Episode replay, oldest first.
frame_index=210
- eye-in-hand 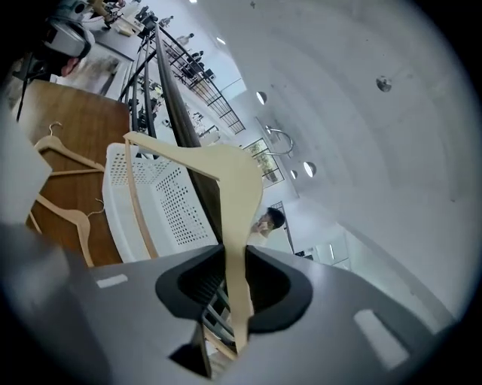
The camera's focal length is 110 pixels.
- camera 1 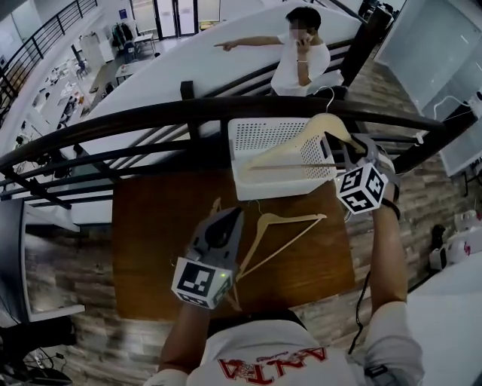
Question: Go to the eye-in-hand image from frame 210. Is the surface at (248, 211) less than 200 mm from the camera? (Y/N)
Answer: Y

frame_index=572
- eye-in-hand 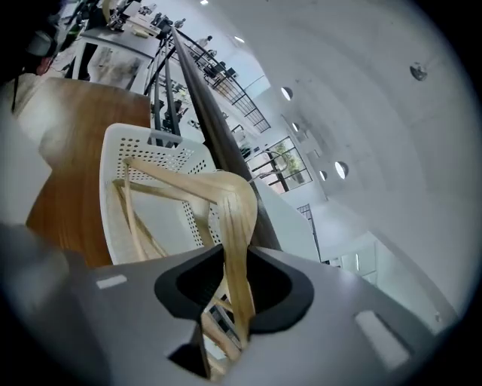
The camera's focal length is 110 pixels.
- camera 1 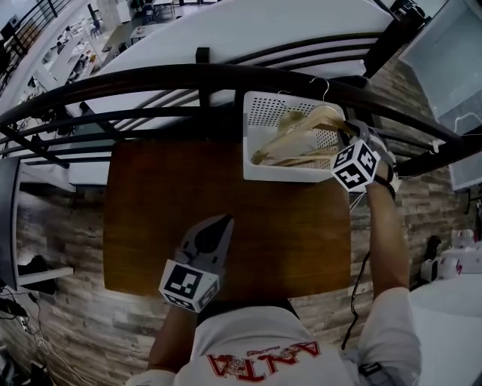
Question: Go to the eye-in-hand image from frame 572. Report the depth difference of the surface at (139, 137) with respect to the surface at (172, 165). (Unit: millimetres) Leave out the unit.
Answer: -139

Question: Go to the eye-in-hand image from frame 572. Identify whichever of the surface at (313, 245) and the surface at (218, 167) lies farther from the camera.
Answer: surface at (313, 245)

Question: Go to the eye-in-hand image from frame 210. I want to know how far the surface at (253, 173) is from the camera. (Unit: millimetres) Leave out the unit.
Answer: 118

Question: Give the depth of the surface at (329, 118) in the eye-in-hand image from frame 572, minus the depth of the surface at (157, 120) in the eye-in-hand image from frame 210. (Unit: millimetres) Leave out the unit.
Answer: -638

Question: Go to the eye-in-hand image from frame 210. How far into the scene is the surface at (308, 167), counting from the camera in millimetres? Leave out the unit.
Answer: 3018

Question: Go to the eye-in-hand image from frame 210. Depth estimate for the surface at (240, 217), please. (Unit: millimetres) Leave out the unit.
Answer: 111

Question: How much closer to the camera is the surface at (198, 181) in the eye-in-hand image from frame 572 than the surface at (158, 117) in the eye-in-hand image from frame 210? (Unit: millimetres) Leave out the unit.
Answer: 3614

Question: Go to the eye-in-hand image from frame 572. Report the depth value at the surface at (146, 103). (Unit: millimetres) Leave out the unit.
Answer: 418

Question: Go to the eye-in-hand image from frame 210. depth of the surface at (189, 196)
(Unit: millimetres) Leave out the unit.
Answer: 397

